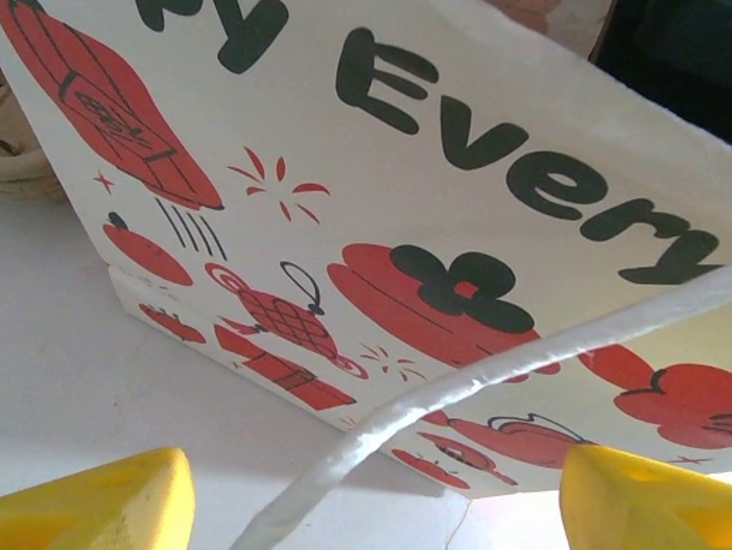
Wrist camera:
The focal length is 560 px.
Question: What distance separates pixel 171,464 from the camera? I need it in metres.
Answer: About 0.086 m from the camera.

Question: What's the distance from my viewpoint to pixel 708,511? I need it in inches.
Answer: 2.8 in or so.

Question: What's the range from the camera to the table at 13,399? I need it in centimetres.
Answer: Estimated at 26.9 cm.

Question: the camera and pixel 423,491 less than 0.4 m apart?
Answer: Yes.

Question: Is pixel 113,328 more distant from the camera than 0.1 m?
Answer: Yes.

